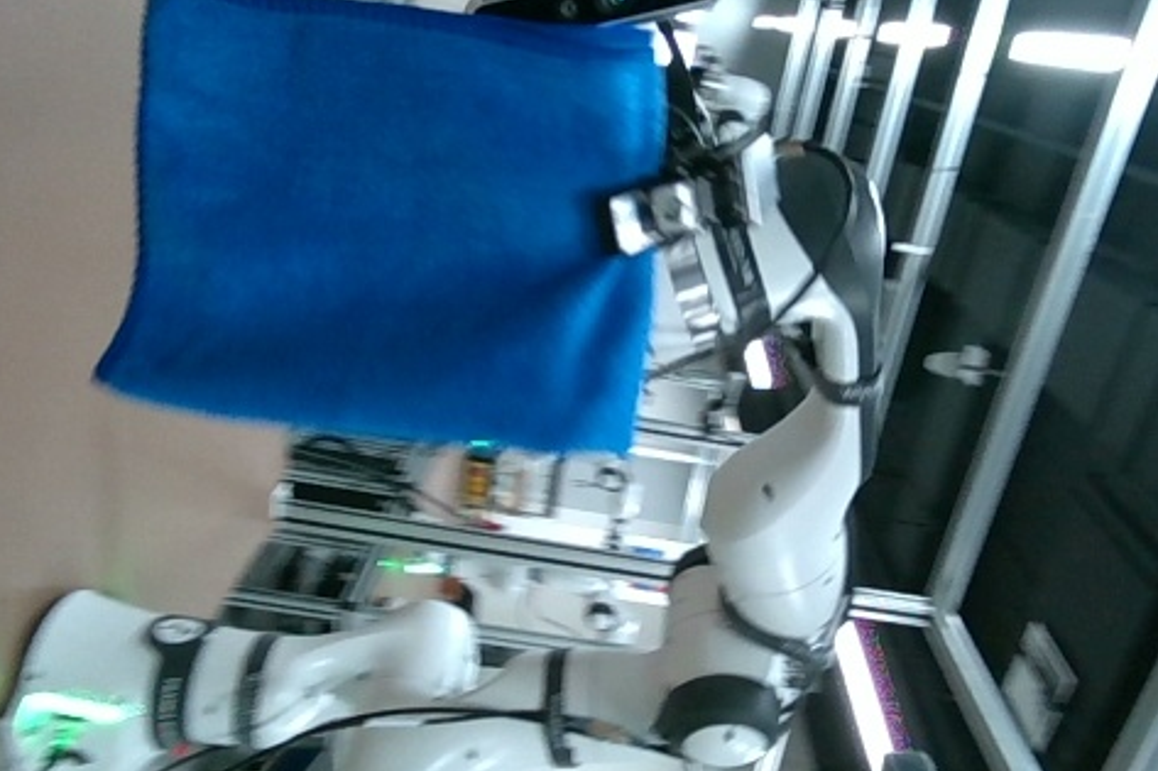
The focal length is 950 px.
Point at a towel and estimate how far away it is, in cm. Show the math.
Position in the image: (378, 182)
Opposite edges: (344, 432), (380, 5)
Size in pixels = sqrt((380 - 344)**2 + (432 - 5)**2) = 429 px
Physical size ~ 16.2 cm
Depth = focal length * physical size / size in pixels = 950 * 16.2 / 429 = 35.9 cm
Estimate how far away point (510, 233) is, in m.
0.371
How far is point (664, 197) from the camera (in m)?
0.379
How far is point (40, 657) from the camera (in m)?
0.851
